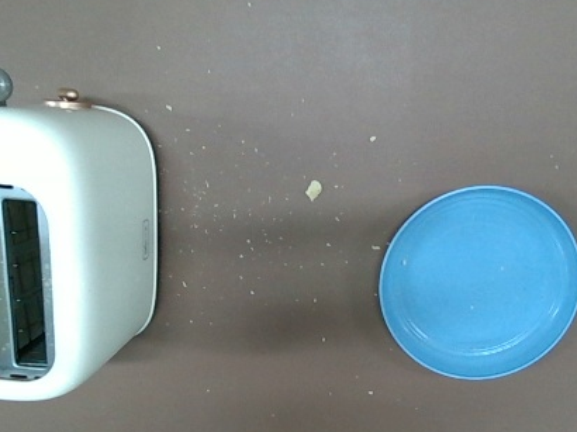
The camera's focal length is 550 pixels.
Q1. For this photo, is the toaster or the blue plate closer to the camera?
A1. the toaster

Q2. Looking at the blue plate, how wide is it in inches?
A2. 7.8 inches

